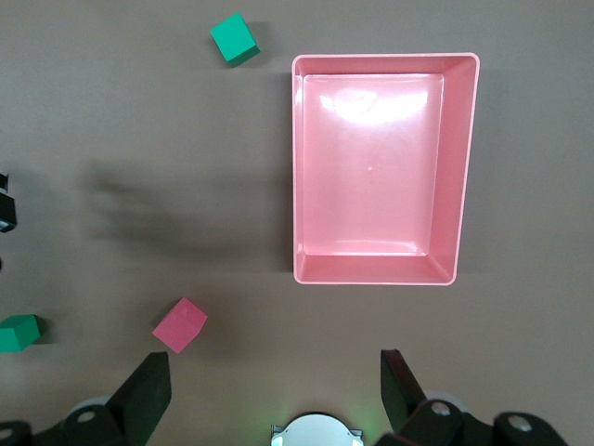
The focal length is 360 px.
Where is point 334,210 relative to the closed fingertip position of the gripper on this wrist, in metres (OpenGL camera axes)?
(0.072, 0.084, -0.452)

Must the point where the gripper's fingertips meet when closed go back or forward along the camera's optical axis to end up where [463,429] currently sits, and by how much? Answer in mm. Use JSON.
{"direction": "back", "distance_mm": 66}

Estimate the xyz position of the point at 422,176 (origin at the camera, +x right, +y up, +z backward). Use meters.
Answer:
(0.204, 0.080, -0.592)

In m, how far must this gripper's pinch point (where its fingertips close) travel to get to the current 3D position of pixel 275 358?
0.57

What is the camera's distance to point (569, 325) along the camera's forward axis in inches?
25.55

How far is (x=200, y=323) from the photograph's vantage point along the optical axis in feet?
2.15

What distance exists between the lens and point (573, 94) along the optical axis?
548 millimetres

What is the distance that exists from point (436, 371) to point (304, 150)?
48.8 centimetres

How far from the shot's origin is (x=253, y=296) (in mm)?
666

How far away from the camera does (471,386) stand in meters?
0.69

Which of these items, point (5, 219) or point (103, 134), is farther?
point (103, 134)

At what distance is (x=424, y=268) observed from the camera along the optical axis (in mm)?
586

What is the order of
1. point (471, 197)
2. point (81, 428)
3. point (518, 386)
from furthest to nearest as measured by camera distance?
point (518, 386)
point (471, 197)
point (81, 428)

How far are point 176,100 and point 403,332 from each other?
22.42 inches

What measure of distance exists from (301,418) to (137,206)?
0.52 meters

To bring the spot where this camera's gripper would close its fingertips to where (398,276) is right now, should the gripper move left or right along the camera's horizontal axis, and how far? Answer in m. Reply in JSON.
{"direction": "right", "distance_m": 0.166}

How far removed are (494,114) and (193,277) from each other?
0.58 m

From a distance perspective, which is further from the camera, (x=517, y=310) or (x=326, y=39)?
(x=517, y=310)

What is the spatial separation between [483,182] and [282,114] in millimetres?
348

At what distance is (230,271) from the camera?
655 millimetres

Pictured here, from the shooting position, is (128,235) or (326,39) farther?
(128,235)

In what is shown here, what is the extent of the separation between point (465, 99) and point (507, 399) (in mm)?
581

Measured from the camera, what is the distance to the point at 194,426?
2.469 ft

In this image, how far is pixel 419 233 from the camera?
2.027 ft

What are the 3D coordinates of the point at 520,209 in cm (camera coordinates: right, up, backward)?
(37.1, 2.5, -59.8)

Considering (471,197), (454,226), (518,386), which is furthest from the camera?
(518,386)

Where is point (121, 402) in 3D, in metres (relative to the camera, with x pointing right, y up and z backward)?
(-0.057, -0.057, -0.114)
